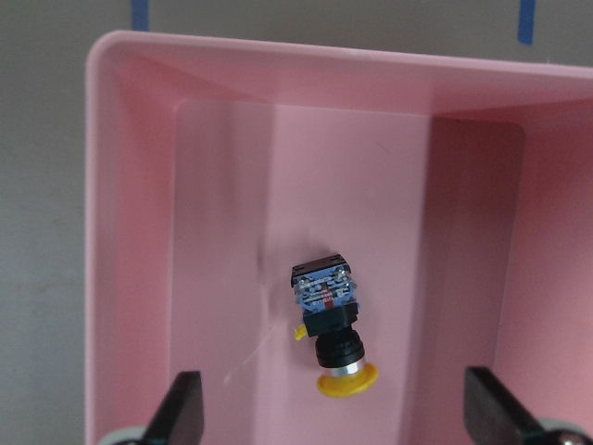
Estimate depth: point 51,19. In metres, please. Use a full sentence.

The camera sees point 51,19 at a depth of 0.250 m.

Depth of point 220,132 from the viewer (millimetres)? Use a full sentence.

Along the camera's viewing axis, point 220,132 is 260 mm out.

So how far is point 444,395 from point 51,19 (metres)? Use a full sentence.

Measured in 3D, the distance from point 444,395 to point 51,19 is 0.342 m.

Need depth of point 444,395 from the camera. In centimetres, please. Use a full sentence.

Point 444,395 sits 29.1 cm from the camera.

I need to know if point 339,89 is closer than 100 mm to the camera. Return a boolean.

False

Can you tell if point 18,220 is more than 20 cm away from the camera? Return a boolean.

True

